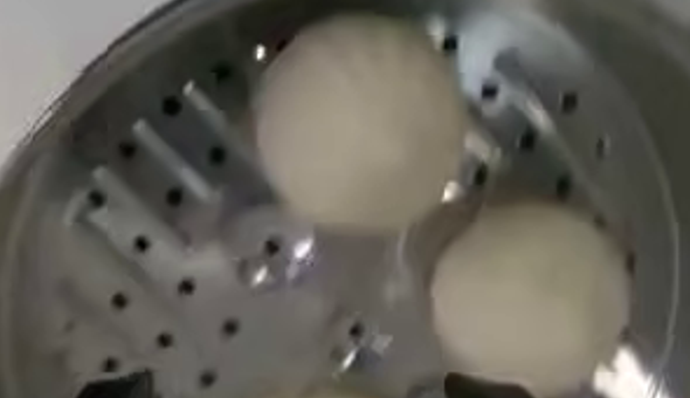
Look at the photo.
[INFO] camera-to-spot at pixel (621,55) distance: 28.3cm
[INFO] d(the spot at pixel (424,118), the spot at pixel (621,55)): 8.0cm
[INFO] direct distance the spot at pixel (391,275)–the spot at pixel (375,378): 4.7cm
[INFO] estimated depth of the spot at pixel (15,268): 27.6cm
